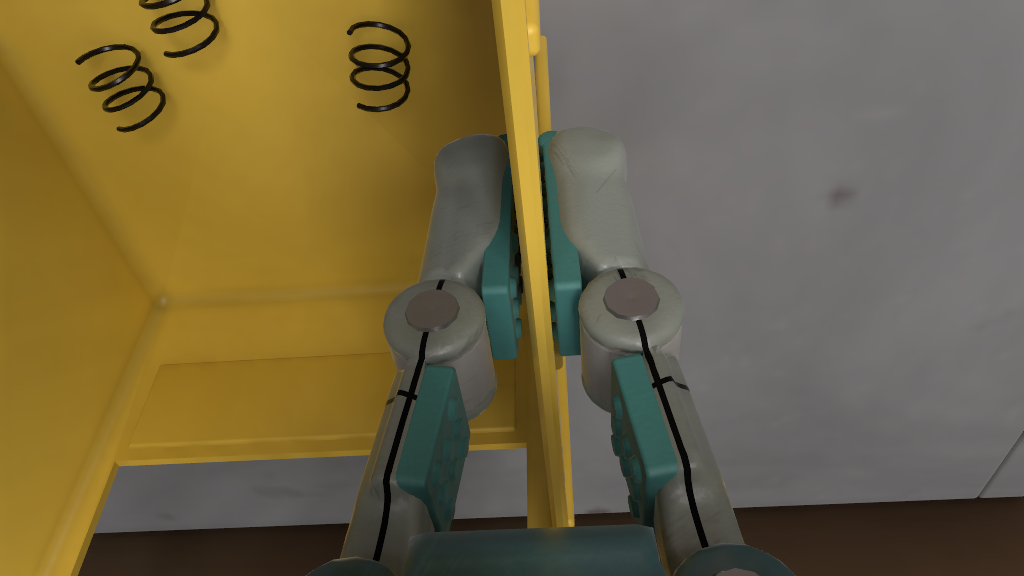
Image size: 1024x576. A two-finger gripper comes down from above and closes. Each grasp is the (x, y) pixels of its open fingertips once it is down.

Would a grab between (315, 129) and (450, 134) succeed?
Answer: No

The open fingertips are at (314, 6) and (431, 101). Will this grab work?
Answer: Yes

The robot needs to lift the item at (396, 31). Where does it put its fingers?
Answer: [[308, 47], [454, 60]]

